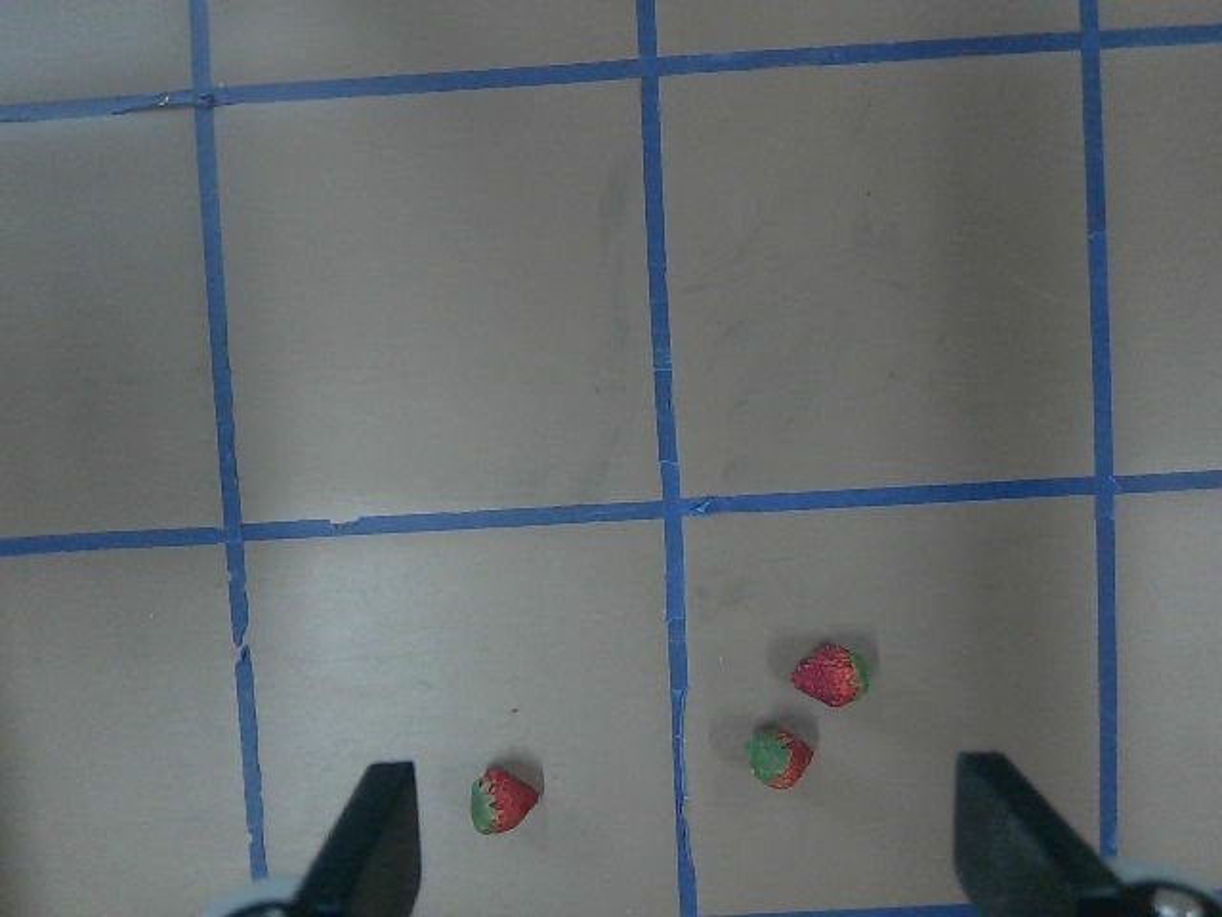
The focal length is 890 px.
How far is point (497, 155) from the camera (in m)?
0.474
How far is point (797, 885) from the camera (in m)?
0.501
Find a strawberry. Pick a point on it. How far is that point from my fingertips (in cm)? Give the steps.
Where the fingertips would meet: at (681, 780), depth ≈ 16.0 cm
Strawberry: at (503, 801), depth ≈ 47.4 cm
Ahead = object depth - fingertip depth = 47.4 - 16.0 = 31.4 cm
Right of the fingertips ≈ -7.1 cm
Down from the fingertips ≈ 12.4 cm
Total distance = √(ahead² + right² + down²) = √(31.4² + (-7.1)² + 12.4²) = 34.5 cm
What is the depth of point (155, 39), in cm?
47.3
